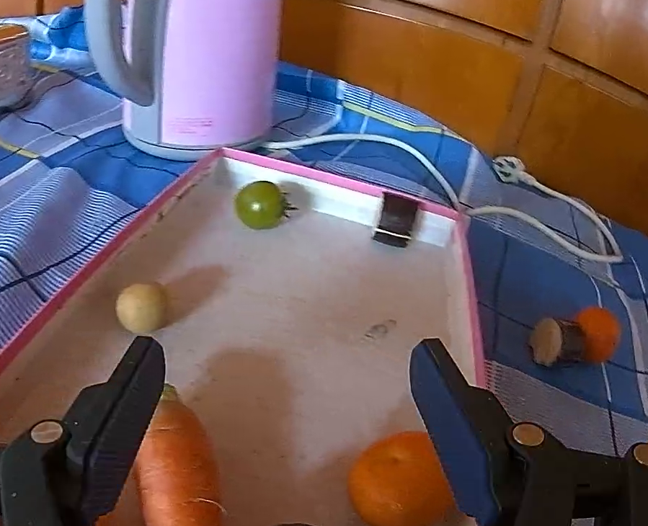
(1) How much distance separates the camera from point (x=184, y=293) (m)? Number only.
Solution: 0.230
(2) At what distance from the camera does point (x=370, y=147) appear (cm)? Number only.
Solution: 44.7
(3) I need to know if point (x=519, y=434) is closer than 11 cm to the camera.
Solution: Yes.
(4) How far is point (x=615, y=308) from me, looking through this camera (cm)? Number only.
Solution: 31.7
